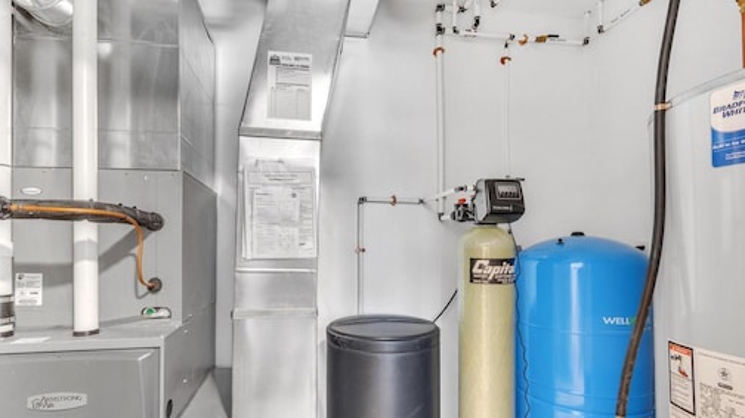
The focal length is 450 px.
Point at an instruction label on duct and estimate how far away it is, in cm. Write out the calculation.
Position in the image: (280, 210)
Opposite edges: (278, 161), (280, 257)
Apparent size = √((280 - 278)² + (257 - 161)²) = 96 px
Actual size ≈ 33.0 cm
Distance = focal length · actual size / apparent size = 450 · 33.0 / 96 = 154.7 cm
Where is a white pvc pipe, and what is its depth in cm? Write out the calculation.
Position in the image: (439, 121)
Opposite edges: (439, 36), (439, 217)
Apparent size = 217 - 36 = 181 px
Actual size ≈ 82.4 cm
Distance = focal length · actual size / apparent size = 450 · 82.4 / 181 = 204.9 cm
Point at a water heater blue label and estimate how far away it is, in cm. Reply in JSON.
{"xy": [741, 123], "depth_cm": 99.2}
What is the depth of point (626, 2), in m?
2.048
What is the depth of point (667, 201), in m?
1.170
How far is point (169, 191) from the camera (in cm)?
146.1
